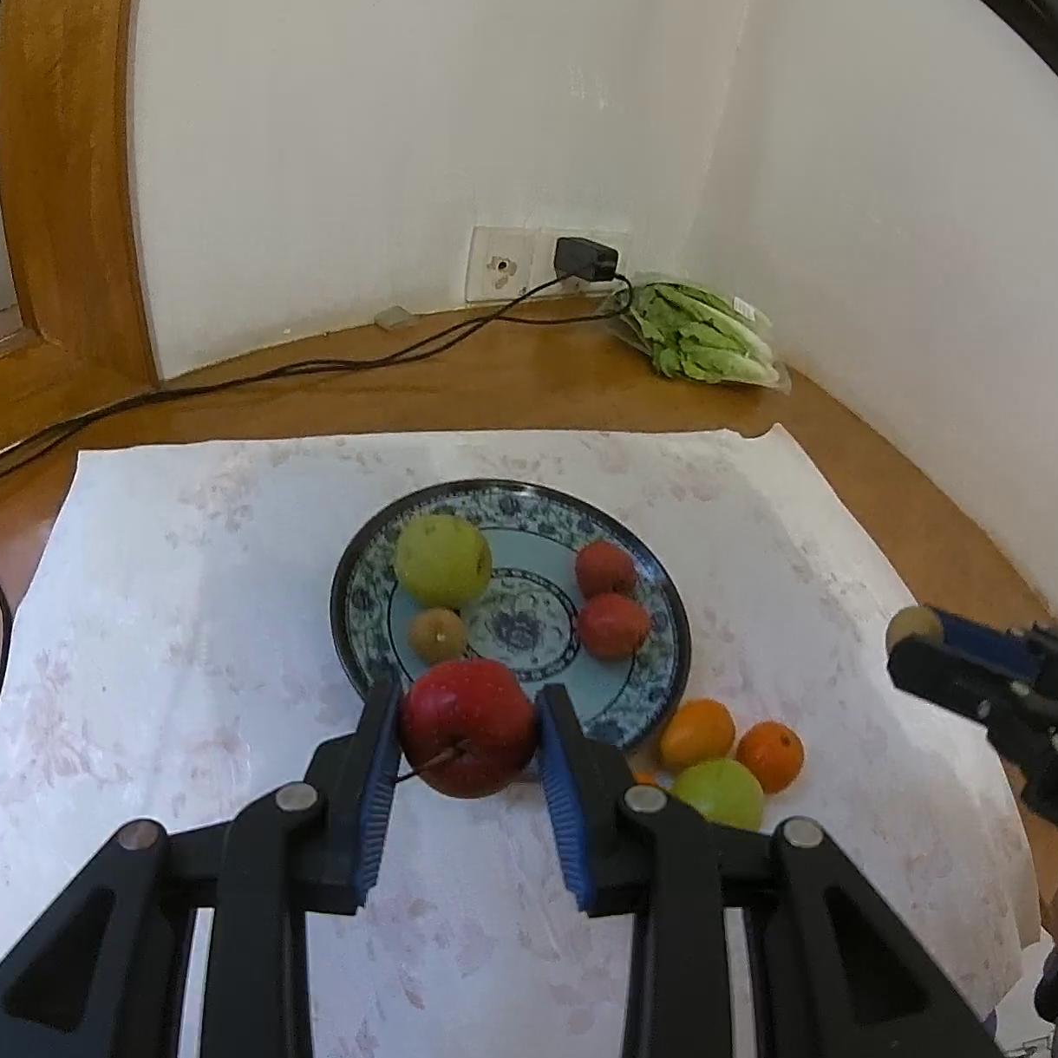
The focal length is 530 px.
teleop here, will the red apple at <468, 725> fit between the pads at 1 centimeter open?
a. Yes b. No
b
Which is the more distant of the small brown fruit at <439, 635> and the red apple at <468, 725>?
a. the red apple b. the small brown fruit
b
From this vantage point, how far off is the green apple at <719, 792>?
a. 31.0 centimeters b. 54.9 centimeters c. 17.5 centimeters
c
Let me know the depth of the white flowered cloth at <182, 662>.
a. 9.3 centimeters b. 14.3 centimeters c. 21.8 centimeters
c
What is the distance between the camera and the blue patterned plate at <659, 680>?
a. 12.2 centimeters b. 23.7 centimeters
b
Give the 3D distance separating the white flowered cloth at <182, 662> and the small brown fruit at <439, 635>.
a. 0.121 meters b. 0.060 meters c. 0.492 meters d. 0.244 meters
a
